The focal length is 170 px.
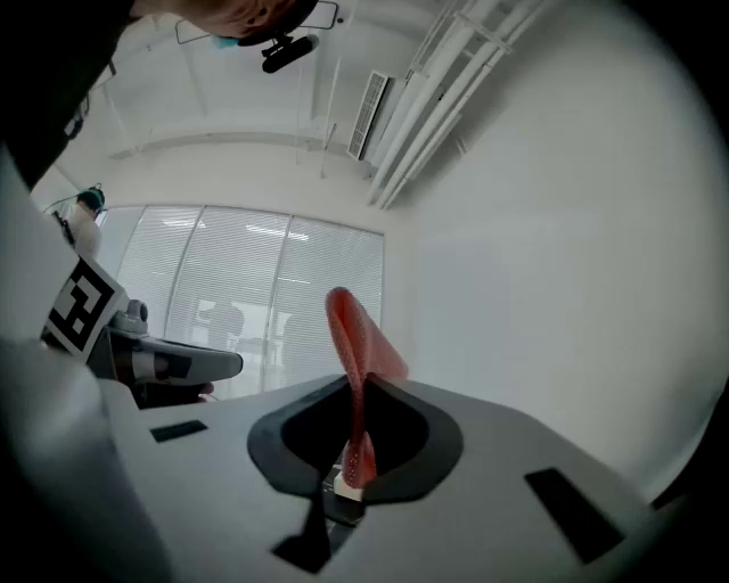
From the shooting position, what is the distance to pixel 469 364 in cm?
96.4

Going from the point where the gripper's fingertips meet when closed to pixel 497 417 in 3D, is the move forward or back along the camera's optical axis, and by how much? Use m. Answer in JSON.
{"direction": "back", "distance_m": 0.060}

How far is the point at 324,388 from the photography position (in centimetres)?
8.4

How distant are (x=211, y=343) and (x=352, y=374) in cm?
183.1

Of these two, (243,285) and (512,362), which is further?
(243,285)

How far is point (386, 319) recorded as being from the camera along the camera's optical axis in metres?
1.749

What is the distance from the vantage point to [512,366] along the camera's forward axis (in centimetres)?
69.5

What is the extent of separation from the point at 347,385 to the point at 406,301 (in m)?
1.825

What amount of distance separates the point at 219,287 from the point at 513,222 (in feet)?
7.644

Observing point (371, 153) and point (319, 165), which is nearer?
point (371, 153)

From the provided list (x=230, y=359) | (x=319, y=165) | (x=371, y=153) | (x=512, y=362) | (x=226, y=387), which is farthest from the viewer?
(x=319, y=165)

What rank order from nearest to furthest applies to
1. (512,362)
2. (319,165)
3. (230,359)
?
(230,359)
(512,362)
(319,165)

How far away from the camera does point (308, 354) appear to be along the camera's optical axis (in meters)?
1.485

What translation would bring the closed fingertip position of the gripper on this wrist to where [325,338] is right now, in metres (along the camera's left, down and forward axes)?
(0.361, 0.407, 1.456)

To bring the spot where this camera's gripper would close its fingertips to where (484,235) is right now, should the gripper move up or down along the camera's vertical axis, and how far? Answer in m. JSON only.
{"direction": "up", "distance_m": 0.419}

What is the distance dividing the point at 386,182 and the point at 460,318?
1652 mm

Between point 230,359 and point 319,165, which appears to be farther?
point 319,165

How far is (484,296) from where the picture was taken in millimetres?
950

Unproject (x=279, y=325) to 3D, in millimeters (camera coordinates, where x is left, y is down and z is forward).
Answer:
(772, 322, 1461)

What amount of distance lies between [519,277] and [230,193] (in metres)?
2.685

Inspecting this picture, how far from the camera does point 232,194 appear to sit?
1519 mm

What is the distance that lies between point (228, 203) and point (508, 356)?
8.961 ft

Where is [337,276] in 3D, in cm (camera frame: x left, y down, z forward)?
(27.0, -14.0, 172.9)

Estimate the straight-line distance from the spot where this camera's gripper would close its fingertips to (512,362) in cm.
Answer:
103.4

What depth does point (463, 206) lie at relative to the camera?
118.7 cm

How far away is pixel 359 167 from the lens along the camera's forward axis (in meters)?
2.096

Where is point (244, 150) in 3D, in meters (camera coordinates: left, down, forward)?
(1.620, -1.881, 1.657)
